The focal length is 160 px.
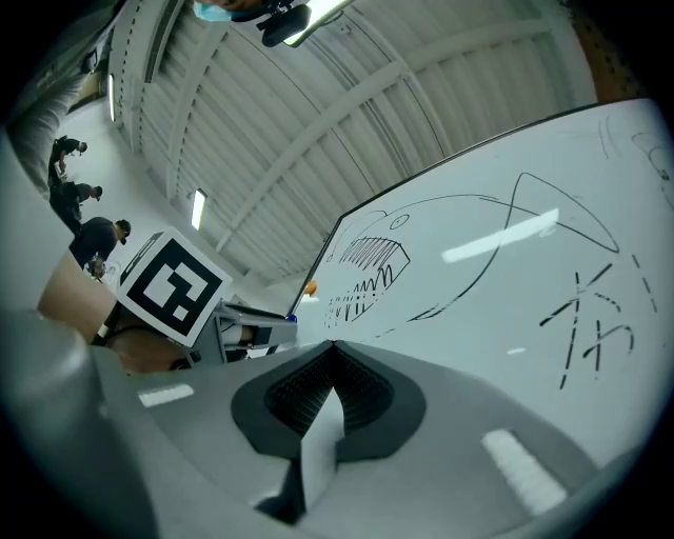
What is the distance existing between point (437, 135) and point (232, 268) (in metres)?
4.072

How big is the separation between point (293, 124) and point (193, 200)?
240.1 cm

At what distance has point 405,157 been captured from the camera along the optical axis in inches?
45.84

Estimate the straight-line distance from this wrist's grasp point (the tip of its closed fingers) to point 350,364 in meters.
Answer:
0.028

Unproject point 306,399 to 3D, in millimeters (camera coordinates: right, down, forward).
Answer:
(-16, 77, 74)

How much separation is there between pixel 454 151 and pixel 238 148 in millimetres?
2293

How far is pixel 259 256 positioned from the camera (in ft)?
10.144

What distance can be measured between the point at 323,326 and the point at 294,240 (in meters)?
2.342

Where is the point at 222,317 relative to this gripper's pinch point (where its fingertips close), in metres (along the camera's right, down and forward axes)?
(-0.089, -0.008, 0.009)

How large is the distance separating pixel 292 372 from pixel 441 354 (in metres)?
0.098

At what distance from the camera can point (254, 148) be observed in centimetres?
148.1

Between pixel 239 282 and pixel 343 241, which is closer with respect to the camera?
pixel 343 241

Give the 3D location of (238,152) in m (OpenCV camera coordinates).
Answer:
(-1.200, -1.404, 1.549)

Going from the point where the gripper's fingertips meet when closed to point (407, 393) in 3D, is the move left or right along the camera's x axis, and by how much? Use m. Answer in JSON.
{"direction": "right", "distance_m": 0.036}

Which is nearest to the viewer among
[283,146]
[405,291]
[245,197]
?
[405,291]

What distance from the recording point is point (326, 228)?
2.050m

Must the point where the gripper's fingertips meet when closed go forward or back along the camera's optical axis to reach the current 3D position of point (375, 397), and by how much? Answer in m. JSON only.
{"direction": "back", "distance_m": 0.044}

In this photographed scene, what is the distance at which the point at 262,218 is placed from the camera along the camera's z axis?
2.249 metres

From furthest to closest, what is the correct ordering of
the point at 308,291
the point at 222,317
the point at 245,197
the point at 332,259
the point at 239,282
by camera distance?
the point at 239,282, the point at 245,197, the point at 332,259, the point at 308,291, the point at 222,317

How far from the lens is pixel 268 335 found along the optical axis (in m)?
0.157

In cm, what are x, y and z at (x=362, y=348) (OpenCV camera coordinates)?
(1.7, 5.3, 9.2)

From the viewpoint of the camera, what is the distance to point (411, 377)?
2.38 inches

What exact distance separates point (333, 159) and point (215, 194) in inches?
84.66

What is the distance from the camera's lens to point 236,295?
3058 mm

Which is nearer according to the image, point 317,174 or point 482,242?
point 482,242

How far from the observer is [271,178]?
169.1 centimetres

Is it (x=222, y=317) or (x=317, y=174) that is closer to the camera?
(x=222, y=317)
